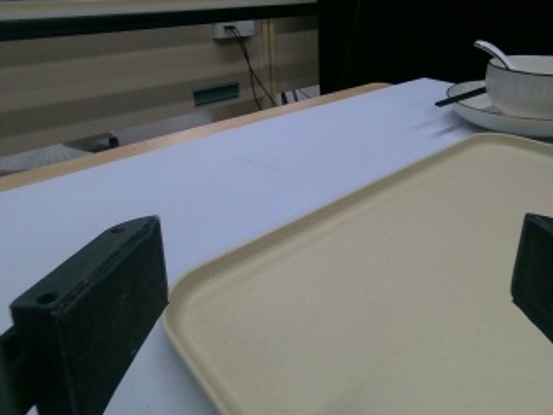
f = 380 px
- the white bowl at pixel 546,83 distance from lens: 14.0 inches
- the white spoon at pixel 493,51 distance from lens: 16.9 inches
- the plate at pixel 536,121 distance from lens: 14.3 inches
